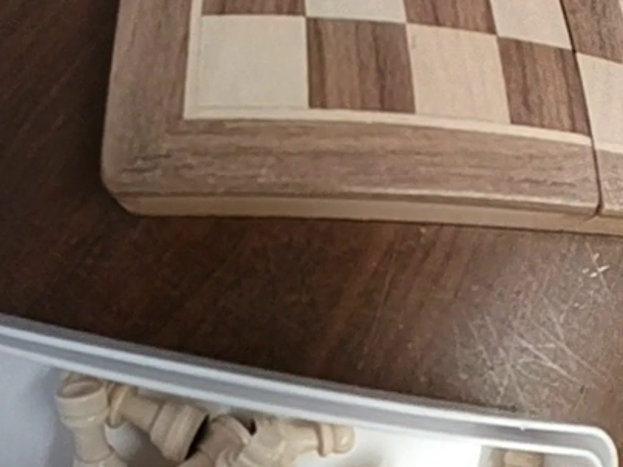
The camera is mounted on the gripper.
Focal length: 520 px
In the actual world, point 445,235 is how far from point 357,127? Give it in cm. Number only. Answer: 4.7
How distant is point 398,371 from point 93,156? Give it in cm. Number only. Answer: 11.5
Tell me how far into the scene point 398,371 sits, measured from the camera. Give it in cm. Number only. Answer: 15.0
How far is point 207,172 from where the picture was taken? Give it in cm. Number only. Answer: 13.1
Let me check the distance from point 532,345 to point 207,172. Give it in cm. Number only. Answer: 11.4
Let me know the depth of point 532,345. Give it in cm. Number only. Answer: 15.7
